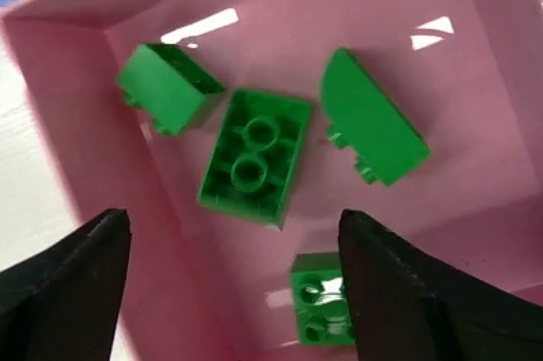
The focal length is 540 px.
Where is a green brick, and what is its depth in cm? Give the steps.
Position in the image: (253, 165)
Edge pixels: (237, 216), (271, 93)
Size in the image = √((271 − 237)² + (216 − 93)²) = 128 px
Real size ≈ 4.8 cm
Depth = focal length × real size ÷ size in the image = 540 × 4.8 ÷ 128 = 20.2 cm
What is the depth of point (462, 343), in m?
0.069
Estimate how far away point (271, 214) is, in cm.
20.2
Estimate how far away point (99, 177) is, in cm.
19.2
